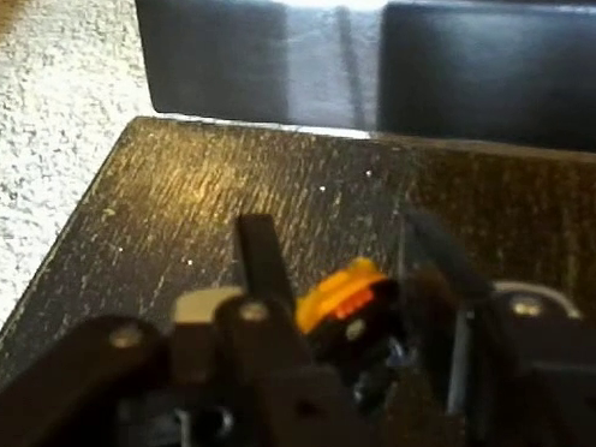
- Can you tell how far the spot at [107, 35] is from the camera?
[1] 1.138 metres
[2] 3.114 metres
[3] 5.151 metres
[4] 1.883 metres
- [1] 1.138 metres
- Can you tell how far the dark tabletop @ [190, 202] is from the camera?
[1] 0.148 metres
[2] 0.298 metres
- [2] 0.298 metres
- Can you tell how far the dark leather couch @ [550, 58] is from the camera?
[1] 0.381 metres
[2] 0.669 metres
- [2] 0.669 metres
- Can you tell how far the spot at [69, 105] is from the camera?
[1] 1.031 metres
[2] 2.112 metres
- [1] 1.031 metres
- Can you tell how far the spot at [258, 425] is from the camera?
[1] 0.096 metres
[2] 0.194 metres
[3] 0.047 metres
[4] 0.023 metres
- [1] 0.096 metres
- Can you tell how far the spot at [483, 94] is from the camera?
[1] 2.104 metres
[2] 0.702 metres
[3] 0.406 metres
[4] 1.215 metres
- [2] 0.702 metres
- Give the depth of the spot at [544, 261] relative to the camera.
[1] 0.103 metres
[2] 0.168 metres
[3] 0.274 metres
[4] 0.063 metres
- [3] 0.274 metres
